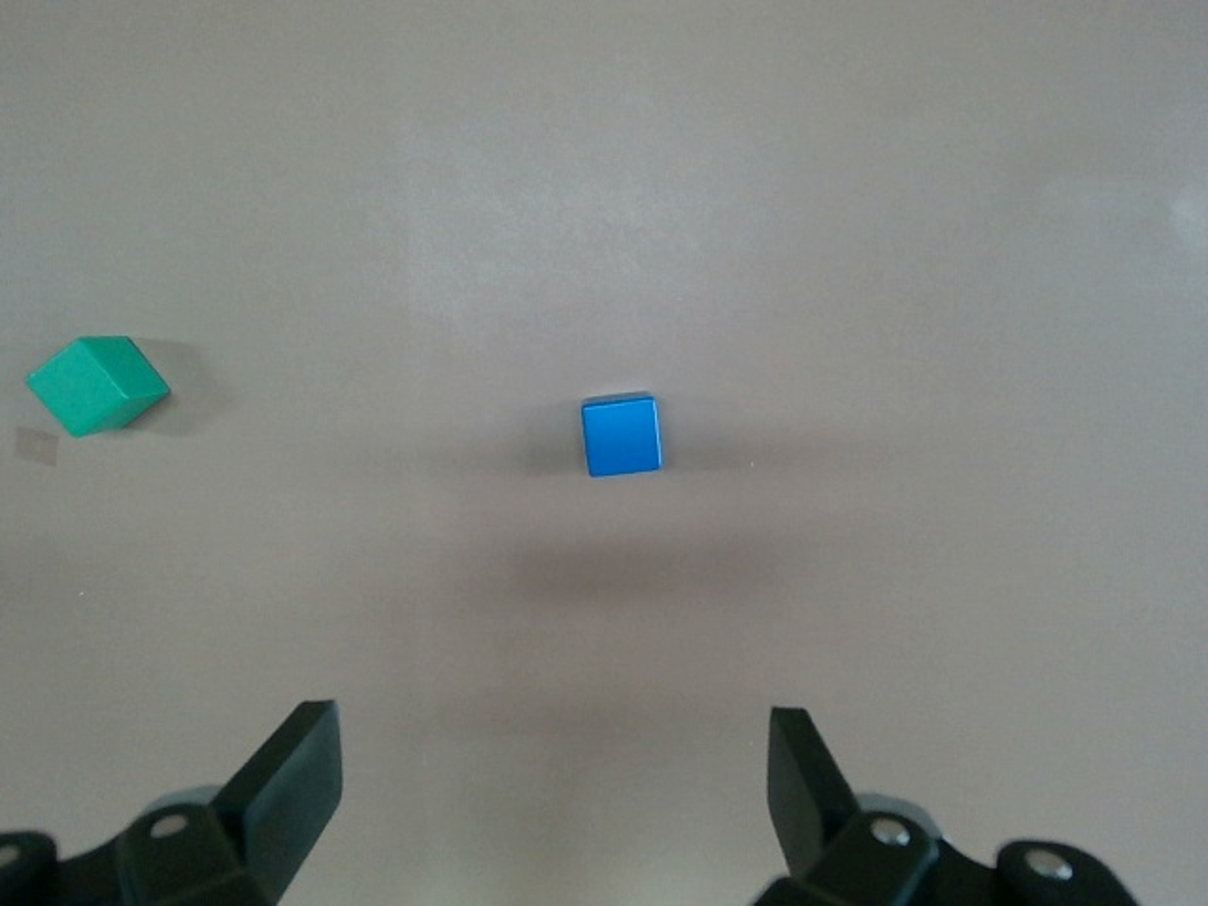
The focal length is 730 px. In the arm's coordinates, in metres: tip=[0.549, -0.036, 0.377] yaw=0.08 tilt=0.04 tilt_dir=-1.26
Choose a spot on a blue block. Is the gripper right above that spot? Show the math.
Blue block: at (623, 444)
Going straight down, the gripper lands at: (584, 457)
Gap right in the image ≈ 0.027 m
Gap up in the image ≈ 0.016 m
Image right, in the arm's axes = (cos(yaw), sin(yaw)) = (cos(0.08), sin(0.08)) = (0.997, 0.080)
Image up, in the arm's axes = (-sin(yaw), cos(yaw)) = (-0.080, 0.997)
Move = gap right × image right + gap up × image up = 0.027 × (0.997, 0.080) + 0.016 × (-0.080, 0.997) = (0.026, 0.018) m
New position = tip + move = (0.549, -0.036) + (0.026, 0.018) = (0.575, -0.018) m
Distance to move = √(0.026² + 0.018²) = 0.032 m
Lined up (within 0.02 m)? 0.032 ≥ 0.02, so no
